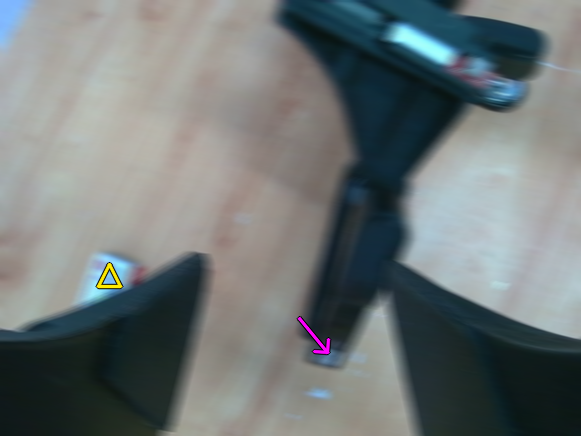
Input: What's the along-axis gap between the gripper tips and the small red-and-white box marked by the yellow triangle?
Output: Roughly 7.9 centimeters ahead of the tips.
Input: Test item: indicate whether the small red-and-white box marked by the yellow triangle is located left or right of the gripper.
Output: That's left.
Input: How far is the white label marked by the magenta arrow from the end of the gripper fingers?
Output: That's about 11.6 centimeters.
